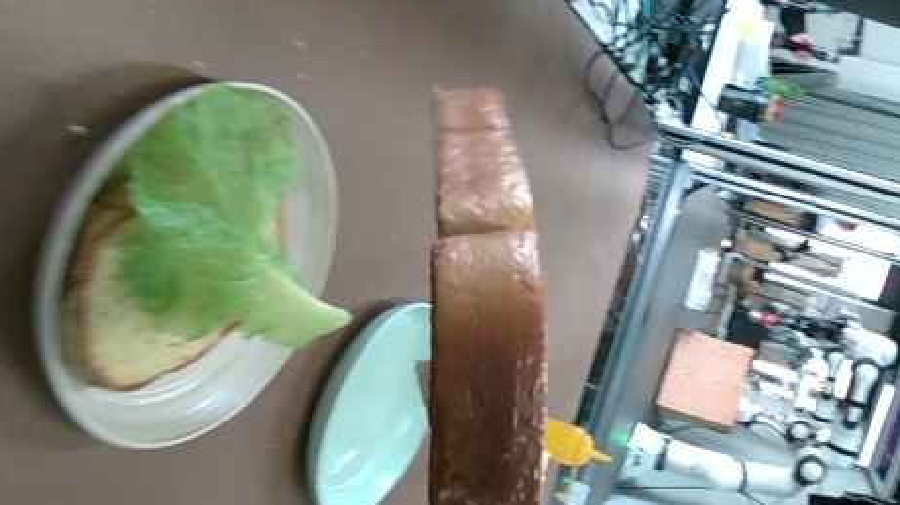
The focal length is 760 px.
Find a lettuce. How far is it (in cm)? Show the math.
Position in the image: (211, 171)
Edges: (120, 258), (278, 210)
Apparent size = sqrt((278 - 120)**2 + (258 - 210)**2) = 165 px
Actual size ~ 8.3 cm
Distance from the camera = focal length * actual size / apparent size = 760 * 8.3 / 165 = 38.2 cm
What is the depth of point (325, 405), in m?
0.585
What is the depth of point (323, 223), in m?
0.485
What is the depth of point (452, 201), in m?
0.130
